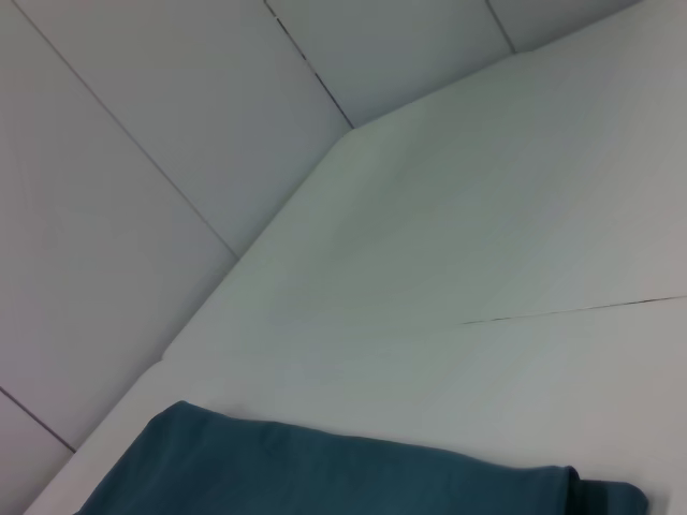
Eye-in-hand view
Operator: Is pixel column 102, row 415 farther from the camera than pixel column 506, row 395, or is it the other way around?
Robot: Pixel column 102, row 415 is further.
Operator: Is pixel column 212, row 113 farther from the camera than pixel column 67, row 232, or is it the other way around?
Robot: Pixel column 212, row 113 is further.
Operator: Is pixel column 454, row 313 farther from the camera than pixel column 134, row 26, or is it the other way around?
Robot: Pixel column 134, row 26 is further.
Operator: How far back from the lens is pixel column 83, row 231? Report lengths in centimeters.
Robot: Somewhere near 93.2 cm.
